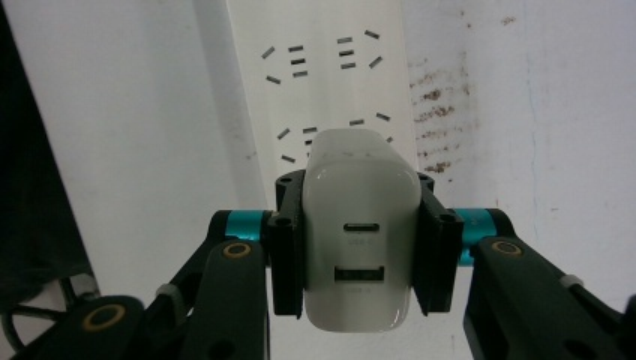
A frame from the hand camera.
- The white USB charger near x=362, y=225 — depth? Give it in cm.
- About 8.4 centimetres
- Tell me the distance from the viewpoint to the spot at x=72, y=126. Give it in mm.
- About 202 millimetres
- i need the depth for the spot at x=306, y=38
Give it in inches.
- About 6.5 inches
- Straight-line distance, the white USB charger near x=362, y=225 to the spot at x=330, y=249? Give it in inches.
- About 0.4 inches
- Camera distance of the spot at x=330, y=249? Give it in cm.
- About 8.6 centimetres
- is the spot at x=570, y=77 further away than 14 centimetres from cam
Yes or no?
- Yes
